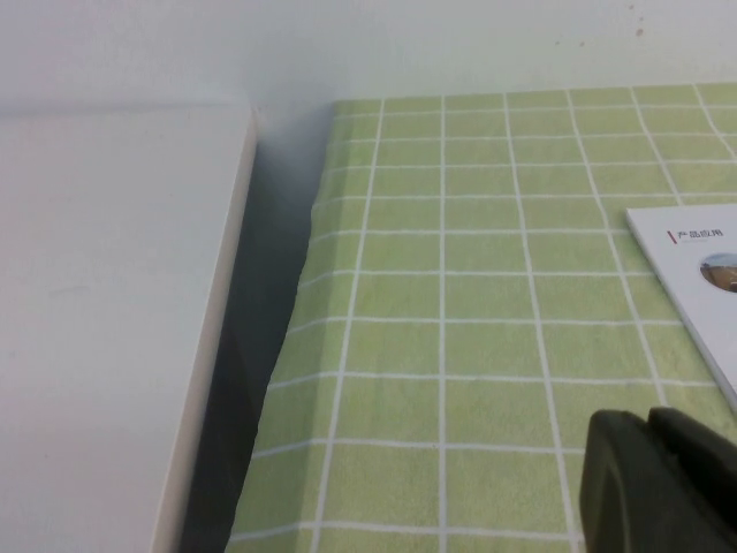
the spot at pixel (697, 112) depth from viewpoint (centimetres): 53.2
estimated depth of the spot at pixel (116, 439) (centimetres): 32.5
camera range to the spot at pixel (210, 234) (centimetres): 45.2
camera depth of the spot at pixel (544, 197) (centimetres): 45.4
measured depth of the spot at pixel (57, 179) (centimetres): 51.8
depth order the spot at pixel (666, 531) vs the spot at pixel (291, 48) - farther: spot at pixel (291, 48)
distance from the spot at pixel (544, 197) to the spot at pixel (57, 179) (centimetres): 35.1
